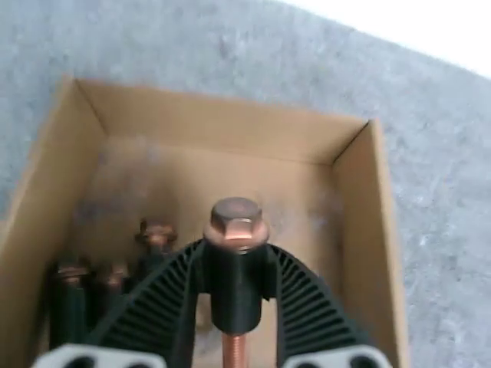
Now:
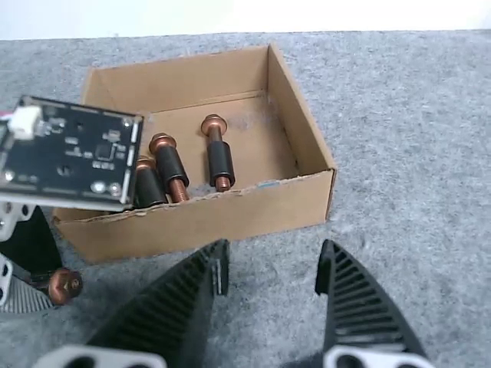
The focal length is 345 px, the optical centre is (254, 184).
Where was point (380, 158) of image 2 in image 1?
[457, 350]
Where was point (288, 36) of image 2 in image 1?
[387, 47]
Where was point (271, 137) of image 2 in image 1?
[318, 259]
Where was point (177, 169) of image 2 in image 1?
hidden
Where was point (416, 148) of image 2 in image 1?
out of view
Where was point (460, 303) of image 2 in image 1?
out of view
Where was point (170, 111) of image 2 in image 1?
[185, 148]
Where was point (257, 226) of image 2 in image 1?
out of view
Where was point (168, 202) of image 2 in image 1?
hidden
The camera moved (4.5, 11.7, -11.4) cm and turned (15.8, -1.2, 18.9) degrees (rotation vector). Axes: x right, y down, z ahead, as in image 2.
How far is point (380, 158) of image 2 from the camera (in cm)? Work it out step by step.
Same point in image 1: (457, 350)
Lens distortion: small
With the camera's turn undone = (457, 350) rotated by (-15.8, 1.2, -18.9) degrees = (570, 392)
Parallax in y = 392 - 158 = 234 px
Pixels from centre = 392 - 184 = 208 px
Depth = (focal length × move down - pixels from centre × move ahead) / parallax = (345 × 11.7 - 208 × (-11.4)) / 234 = (4036.5 - (-2371.2)) / 234 = 6407.7 / 234 = 27.4 cm
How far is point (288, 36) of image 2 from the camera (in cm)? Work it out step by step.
Same point in image 1: (387, 47)
Lens distortion: small
With the camera's turn undone = (387, 47) rotated by (-15.8, 1.2, -18.9) degrees = (351, 113)
Parallax in y = 113 - 36 = 77 px
Pixels from centre = 113 - 184 = -71 px
Depth = (focal length × move down - pixels from centre × move ahead) / parallax = (345 × 11.7 - (-71) × (-11.4)) / 77 = (4036.5 - 809.4) / 77 = 3227.1 / 77 = 41.9 cm
